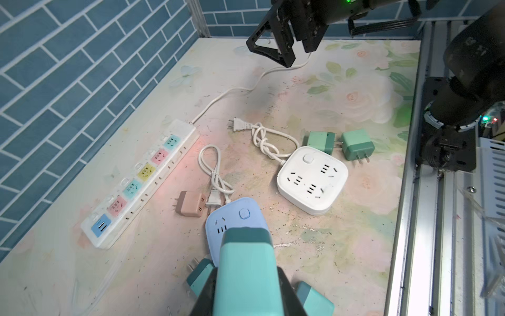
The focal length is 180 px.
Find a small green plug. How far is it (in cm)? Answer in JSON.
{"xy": [358, 147], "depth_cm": 30.9}
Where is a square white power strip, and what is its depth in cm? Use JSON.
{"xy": [313, 174], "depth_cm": 29.7}
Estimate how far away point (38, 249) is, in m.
0.38
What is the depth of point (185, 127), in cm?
41.5
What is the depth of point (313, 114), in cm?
39.5
